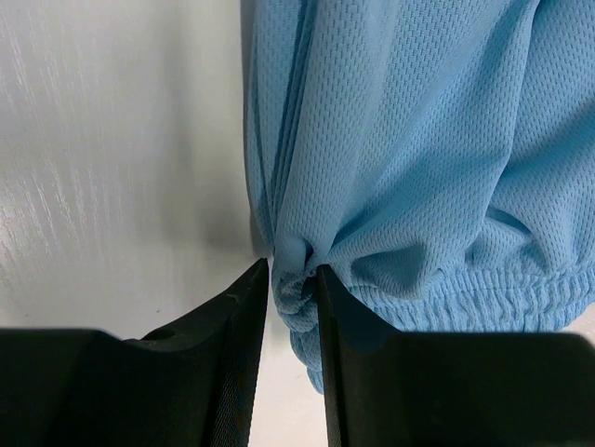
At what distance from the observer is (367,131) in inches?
4.72

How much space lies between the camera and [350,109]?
0.111 m

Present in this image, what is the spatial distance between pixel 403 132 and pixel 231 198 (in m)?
0.064

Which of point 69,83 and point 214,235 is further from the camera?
point 214,235

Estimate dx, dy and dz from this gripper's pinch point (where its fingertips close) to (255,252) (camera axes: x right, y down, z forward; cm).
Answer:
(-1.5, -0.6, 0.2)

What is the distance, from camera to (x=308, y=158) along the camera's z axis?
0.117m

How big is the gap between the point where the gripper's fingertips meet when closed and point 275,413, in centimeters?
14.7

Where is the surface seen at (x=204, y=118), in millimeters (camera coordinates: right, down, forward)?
(-31, -31, 110)

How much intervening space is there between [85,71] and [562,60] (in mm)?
142

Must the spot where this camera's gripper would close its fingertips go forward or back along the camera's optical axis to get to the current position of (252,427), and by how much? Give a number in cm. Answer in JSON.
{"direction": "forward", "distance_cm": 9.4}

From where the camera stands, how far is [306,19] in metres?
0.100

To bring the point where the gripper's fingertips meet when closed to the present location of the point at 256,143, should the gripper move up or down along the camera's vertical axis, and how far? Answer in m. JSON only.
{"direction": "up", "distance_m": 0.043}

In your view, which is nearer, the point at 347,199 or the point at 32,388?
the point at 32,388

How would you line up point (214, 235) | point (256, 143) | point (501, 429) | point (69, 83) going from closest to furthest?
point (501, 429), point (69, 83), point (256, 143), point (214, 235)

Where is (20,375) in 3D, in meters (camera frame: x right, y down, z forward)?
(-0.025, 0.013, 0.031)

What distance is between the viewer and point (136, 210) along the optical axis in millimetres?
118

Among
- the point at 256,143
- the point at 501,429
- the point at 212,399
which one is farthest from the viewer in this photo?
the point at 256,143

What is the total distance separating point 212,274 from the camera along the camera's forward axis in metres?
0.148

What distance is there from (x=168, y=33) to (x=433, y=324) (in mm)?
144

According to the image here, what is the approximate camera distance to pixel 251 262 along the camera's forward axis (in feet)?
0.503

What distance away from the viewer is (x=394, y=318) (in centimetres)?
15.5

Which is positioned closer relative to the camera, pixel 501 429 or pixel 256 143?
pixel 501 429

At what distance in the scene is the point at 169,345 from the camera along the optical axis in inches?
2.52

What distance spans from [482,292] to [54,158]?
0.157 meters

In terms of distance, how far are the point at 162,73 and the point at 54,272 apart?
0.245 feet

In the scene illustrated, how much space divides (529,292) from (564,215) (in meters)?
0.035

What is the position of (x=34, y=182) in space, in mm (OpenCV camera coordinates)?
(-76, -11, 101)
